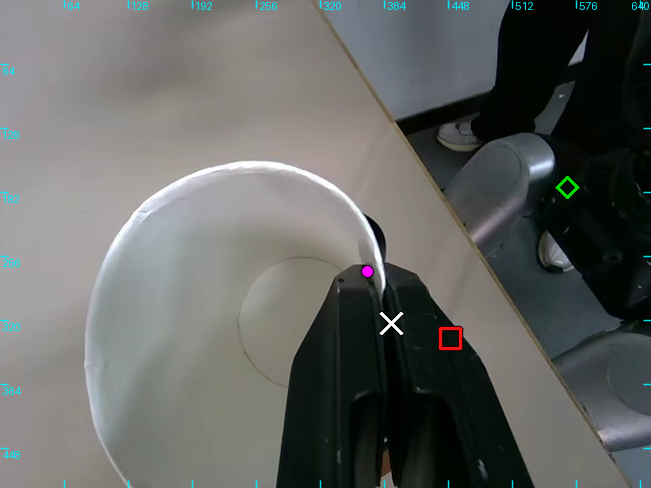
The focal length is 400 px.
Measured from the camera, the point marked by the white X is 7.0 cm away.
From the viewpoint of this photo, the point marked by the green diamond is 38.7 cm away.
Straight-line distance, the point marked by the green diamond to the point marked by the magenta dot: 38.1 cm.
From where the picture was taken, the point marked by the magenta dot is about 8.6 cm away.
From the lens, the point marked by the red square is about 6.7 cm away.
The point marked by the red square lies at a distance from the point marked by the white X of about 1.0 cm.
